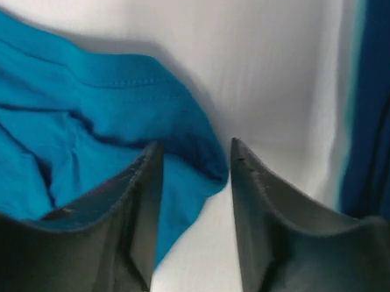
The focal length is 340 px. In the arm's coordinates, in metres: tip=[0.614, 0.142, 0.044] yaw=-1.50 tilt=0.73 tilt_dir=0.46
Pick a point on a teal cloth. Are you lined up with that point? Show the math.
Teal cloth: pixel (31, 115)
Going straight down, the gripper lands at: (199, 145)
Gap right in the image ≈ -0.090 m
Gap up in the image ≈ 0.005 m
Image right, in the arm's axes = (cos(yaw), sin(yaw)) = (cos(-1.50), sin(-1.50)) = (0.071, -0.997)
Image up, in the arm's axes = (-sin(yaw), cos(yaw)) = (0.997, 0.071)
Move = gap right · image right + gap up · image up = -0.090 · (0.071, -0.997) + 0.005 · (0.997, 0.071) = (-0.001, 0.090) m
New position = tip + move = (0.614, 0.142) + (-0.001, 0.090) = (0.613, 0.232) m
Length of the move = √((-0.001)² + 0.090²) = 0.090 m
Lined up (within 0.02 m)? 0.090 ≥ 0.02, so no
